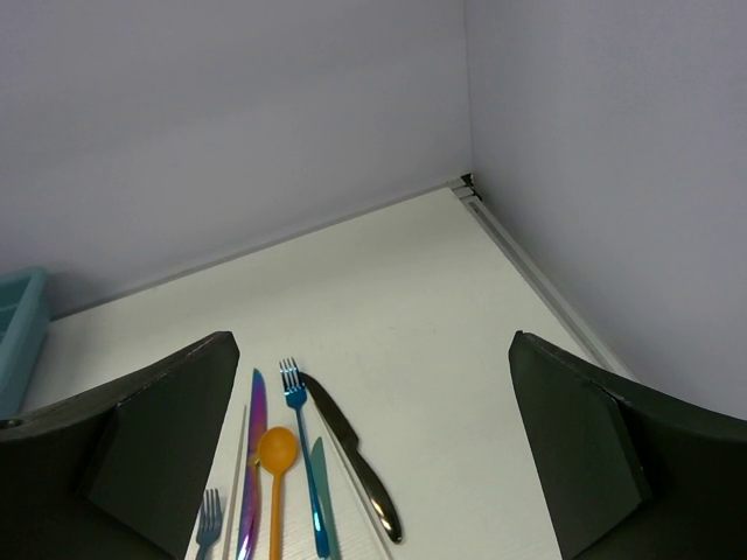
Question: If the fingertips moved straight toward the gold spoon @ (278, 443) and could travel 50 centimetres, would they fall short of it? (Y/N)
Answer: N

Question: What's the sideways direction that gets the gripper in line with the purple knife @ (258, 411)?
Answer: Left

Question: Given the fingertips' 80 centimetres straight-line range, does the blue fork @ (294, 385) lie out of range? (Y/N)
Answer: N

